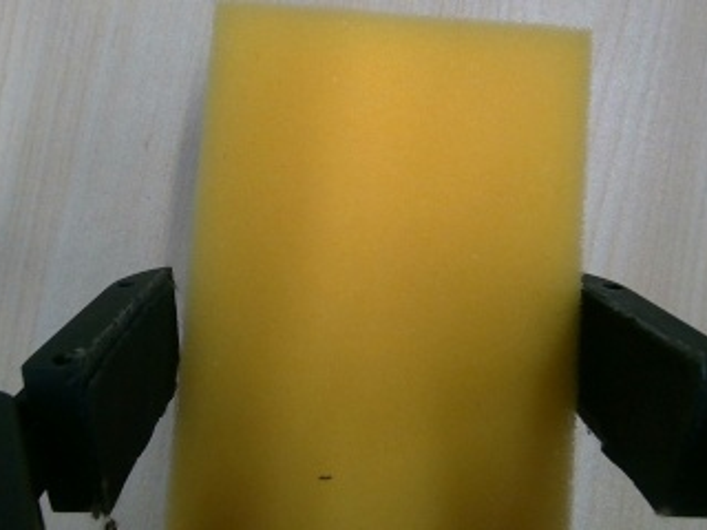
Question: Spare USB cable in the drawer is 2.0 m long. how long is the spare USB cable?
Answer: 2.0 m

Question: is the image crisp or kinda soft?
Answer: Somewhat soft and grainy

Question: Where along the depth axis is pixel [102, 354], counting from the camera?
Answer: roughly 6.5 centimeters

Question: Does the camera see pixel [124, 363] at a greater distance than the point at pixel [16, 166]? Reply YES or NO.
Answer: NO

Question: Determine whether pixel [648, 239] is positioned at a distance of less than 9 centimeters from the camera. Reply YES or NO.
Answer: NO

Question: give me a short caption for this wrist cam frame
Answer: Gripper around a yellow sponge

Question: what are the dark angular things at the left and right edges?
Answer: They look like the gripper's two black fingers.

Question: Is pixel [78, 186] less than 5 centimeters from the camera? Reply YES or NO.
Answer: NO

